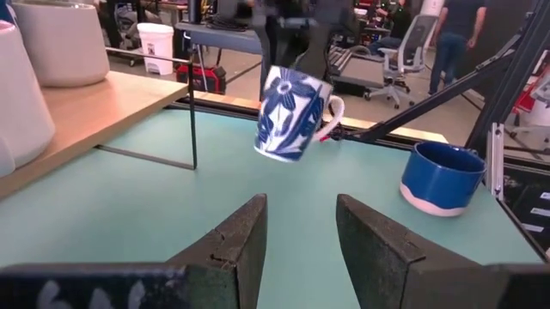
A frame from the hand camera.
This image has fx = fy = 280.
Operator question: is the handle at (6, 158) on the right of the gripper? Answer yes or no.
no

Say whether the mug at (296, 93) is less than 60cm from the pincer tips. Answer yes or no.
yes

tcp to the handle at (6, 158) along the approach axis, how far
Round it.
The forward offset of the handle at (6, 158) from the gripper's fingertips along the gripper's pointing direction is 5cm.

